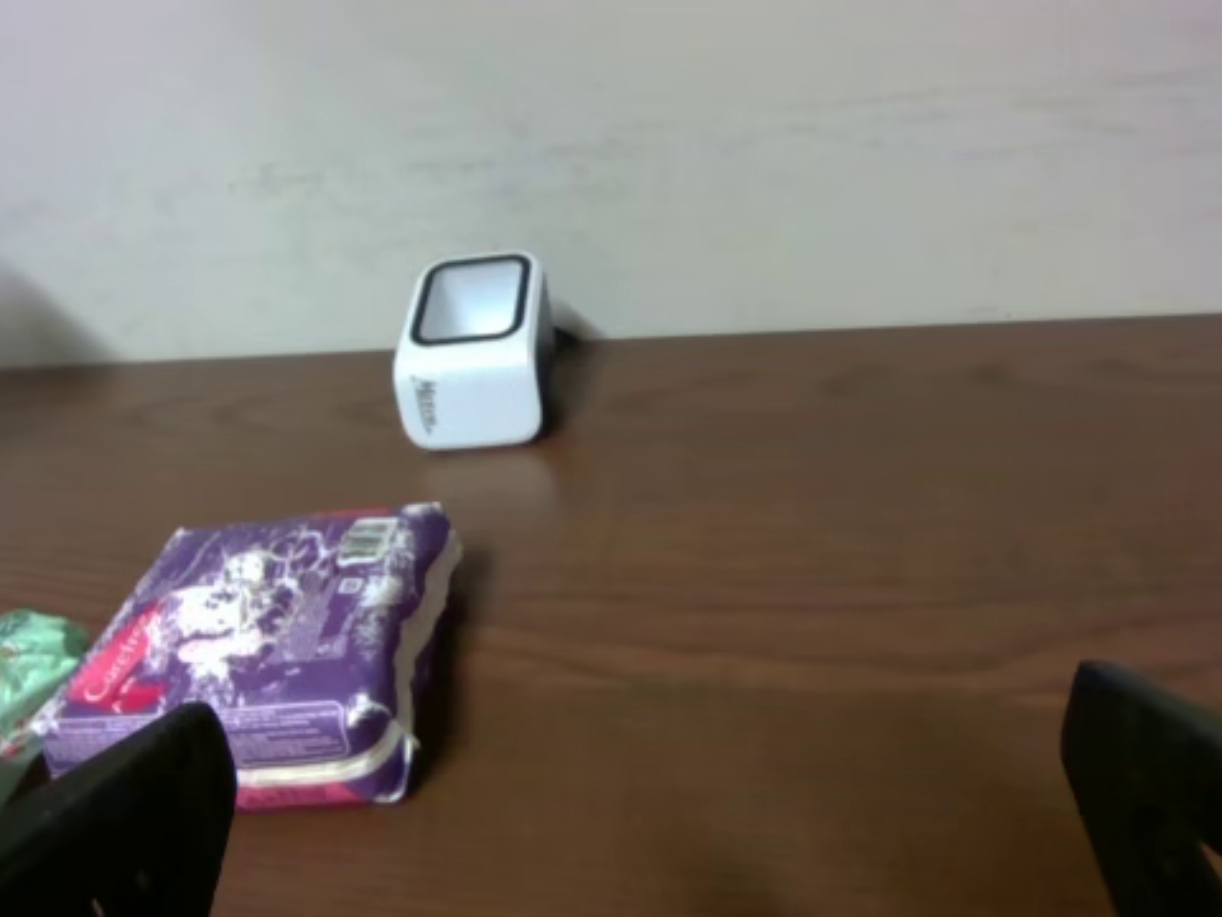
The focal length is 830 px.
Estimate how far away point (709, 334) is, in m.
0.621
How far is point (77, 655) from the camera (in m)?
0.349
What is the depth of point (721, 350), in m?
0.595
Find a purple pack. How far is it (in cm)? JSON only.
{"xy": [271, 625], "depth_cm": 29.8}
